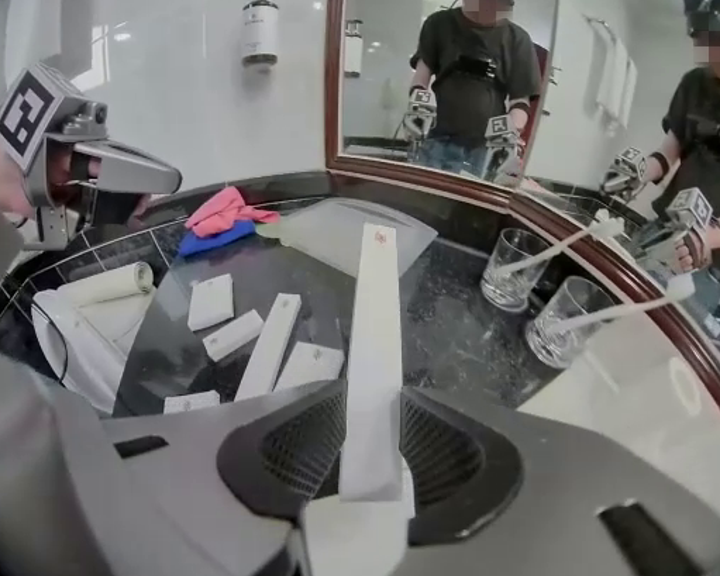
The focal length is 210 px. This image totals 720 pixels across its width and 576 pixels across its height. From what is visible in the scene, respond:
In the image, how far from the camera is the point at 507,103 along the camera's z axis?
204mm

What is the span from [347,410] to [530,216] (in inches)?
13.70

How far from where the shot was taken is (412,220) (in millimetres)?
367

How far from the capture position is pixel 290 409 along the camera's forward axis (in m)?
0.076

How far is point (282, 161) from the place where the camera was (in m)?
0.411

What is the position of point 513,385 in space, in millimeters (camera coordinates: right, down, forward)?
(167, 111, 192)

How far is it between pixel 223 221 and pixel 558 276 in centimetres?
59.5

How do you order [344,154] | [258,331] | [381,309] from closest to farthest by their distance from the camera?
[381,309] < [258,331] < [344,154]

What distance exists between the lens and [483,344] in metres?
0.233

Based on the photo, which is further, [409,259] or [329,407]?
[409,259]

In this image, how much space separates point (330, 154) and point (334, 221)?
0.182 metres

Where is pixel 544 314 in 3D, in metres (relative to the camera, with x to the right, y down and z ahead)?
(0.233, 0.038, 0.215)

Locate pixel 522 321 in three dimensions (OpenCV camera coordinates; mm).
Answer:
(228, 51, 254)

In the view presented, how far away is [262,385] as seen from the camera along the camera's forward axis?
18.7 centimetres

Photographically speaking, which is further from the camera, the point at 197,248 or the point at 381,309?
the point at 197,248

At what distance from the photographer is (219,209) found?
1.282ft

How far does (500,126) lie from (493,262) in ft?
0.706

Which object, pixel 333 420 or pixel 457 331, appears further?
pixel 457 331

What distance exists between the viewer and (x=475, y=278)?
32.2 centimetres

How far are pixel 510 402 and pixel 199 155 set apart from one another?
0.662 m

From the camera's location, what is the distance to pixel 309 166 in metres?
0.435

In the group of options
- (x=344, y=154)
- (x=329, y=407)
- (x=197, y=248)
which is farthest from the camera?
(x=344, y=154)

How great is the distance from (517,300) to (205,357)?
0.419m
